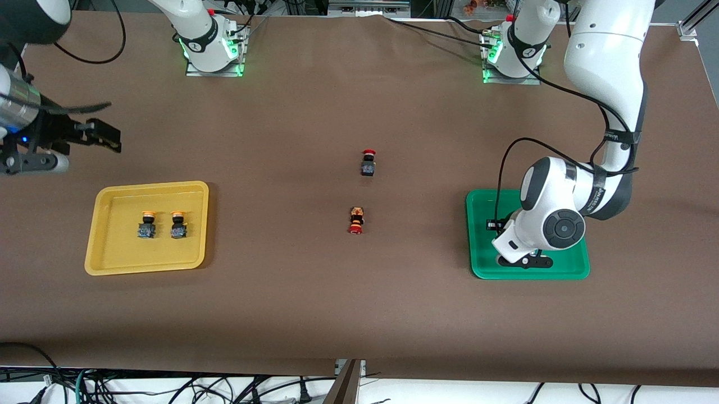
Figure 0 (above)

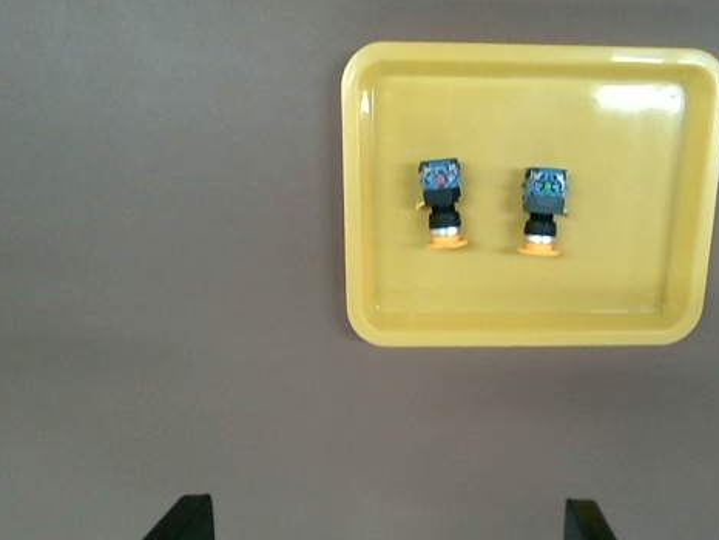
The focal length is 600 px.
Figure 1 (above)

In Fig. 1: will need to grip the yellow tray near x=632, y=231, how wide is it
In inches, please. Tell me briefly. In reality, the yellow tray near x=632, y=231 is 13.2 inches wide.
